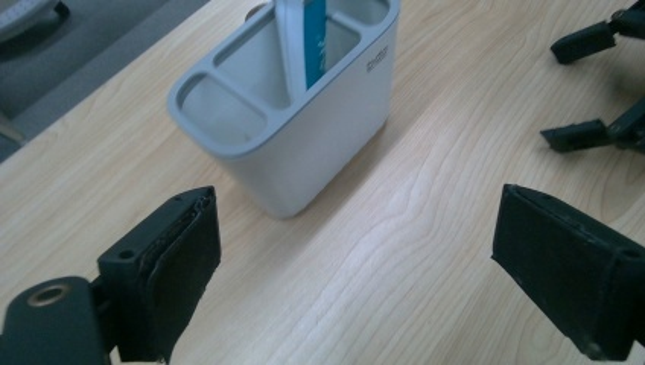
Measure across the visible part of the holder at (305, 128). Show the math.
True size ≈ 13.2 cm
Edge pixels: (245, 19), (368, 142)
Size in pixels = √((368 - 245)² + (142 - 19)²) = 174 px
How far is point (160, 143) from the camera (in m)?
0.322
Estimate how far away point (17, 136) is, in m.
1.126
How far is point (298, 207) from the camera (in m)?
0.259
